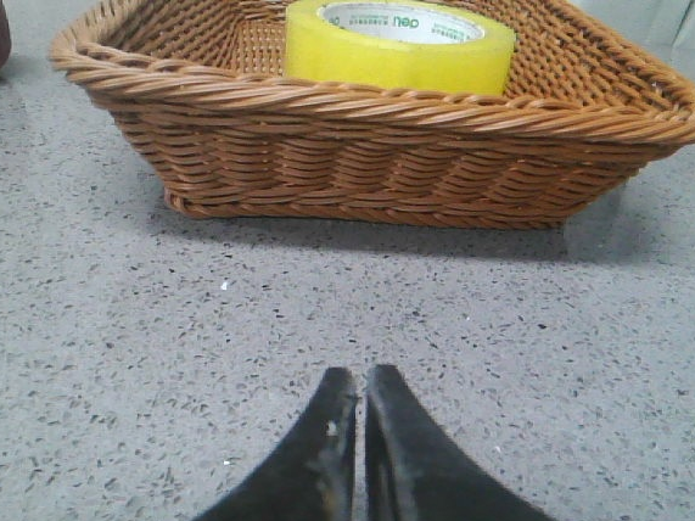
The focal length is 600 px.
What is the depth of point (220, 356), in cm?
18.4
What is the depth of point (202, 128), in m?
0.20
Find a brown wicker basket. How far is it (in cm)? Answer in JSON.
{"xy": [241, 139], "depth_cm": 20.8}
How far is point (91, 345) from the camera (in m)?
0.18
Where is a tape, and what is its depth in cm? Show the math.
Pixel: (396, 43)
Edges: (286, 36), (513, 51)
Apparent size = sqrt((513 - 286)^2 + (51 - 36)^2) = 227 px
True size ≈ 10.3 cm
Distance = focal length * true size / apparent size = 600 * 10.3 / 227 = 27.2 cm
